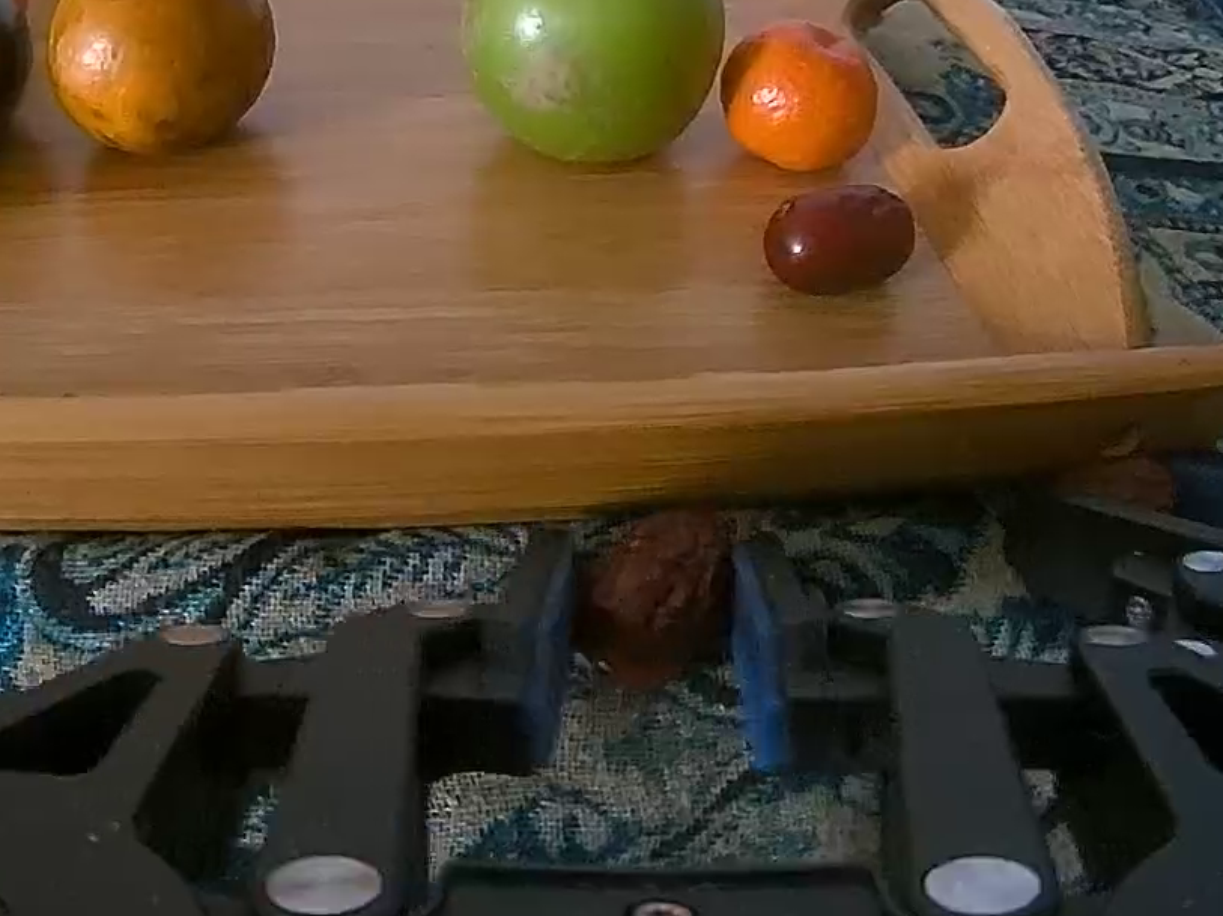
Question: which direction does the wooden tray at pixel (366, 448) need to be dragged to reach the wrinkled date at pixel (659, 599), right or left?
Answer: right

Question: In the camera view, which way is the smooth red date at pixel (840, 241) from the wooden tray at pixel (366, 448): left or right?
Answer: right

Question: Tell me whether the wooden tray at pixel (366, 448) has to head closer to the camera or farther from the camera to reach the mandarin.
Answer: farther

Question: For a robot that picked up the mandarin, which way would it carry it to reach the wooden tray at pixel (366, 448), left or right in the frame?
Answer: left

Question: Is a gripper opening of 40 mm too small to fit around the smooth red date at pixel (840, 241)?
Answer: nope

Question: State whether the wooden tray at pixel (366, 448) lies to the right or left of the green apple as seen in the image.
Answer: left

